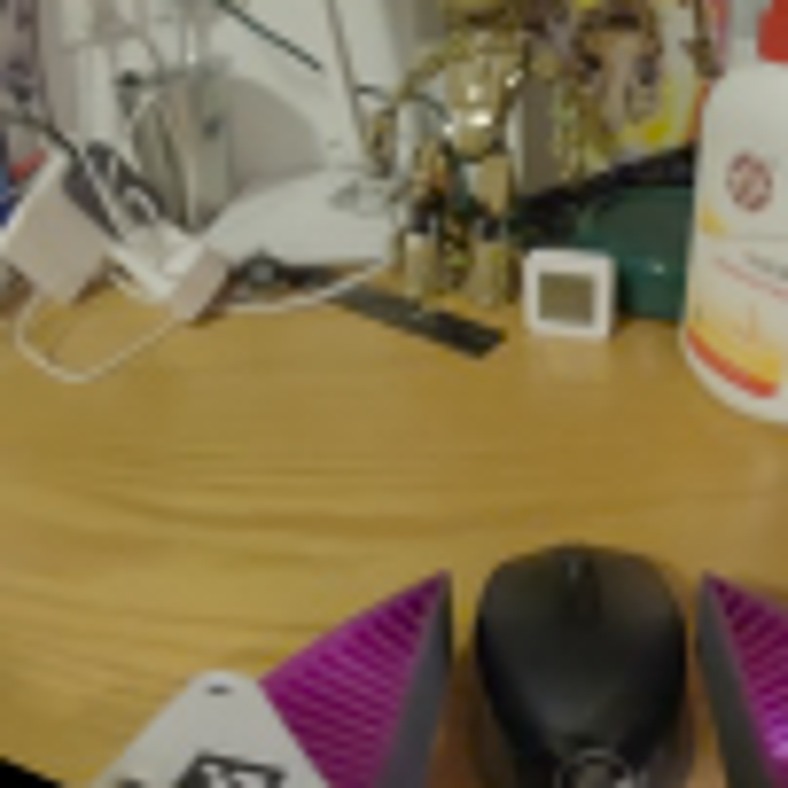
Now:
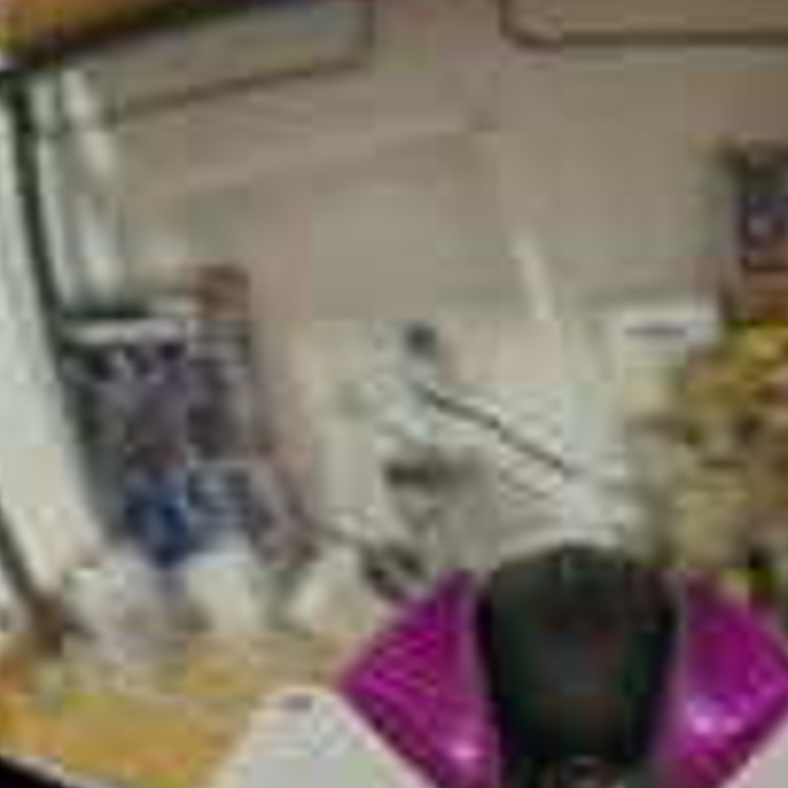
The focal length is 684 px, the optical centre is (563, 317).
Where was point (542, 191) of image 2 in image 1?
out of view
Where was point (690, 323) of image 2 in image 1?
out of view
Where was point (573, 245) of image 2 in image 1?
out of view
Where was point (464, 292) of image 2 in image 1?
out of view
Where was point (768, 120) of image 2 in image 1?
out of view
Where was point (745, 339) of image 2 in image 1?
out of view
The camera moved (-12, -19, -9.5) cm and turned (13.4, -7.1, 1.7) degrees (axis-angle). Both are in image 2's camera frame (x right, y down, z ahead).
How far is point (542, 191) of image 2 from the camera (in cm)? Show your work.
In image 1: out of view, so can't triangulate
Depth ≈ 55.0 cm
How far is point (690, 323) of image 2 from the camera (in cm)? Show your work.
In image 1: out of view, so can't triangulate
Depth ≈ 52.9 cm
